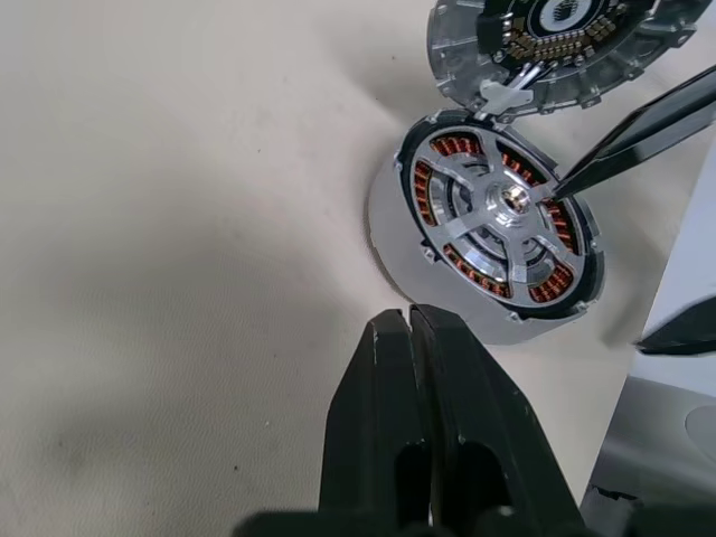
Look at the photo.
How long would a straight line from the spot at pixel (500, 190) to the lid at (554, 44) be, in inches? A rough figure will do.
Approximately 2 inches
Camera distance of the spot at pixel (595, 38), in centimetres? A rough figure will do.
Approximately 15 centimetres
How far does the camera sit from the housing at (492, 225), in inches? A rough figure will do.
Approximately 6 inches
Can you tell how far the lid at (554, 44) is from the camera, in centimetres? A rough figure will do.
Approximately 15 centimetres
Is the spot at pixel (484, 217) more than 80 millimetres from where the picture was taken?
Yep
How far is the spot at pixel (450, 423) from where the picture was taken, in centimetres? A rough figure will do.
Approximately 6 centimetres
